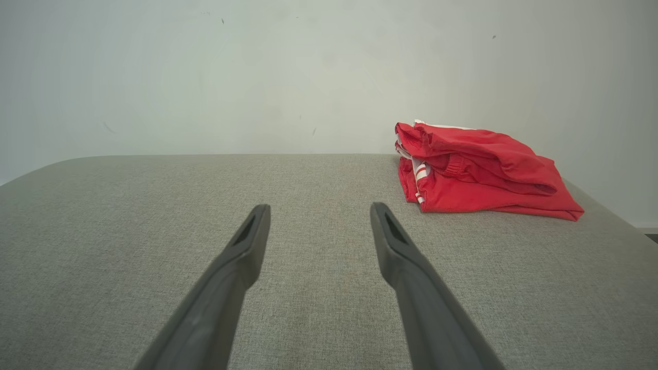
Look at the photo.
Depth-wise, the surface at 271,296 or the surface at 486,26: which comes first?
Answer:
the surface at 271,296
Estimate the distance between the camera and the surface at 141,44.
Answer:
53.5 cm
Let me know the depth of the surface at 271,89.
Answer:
55.8 cm
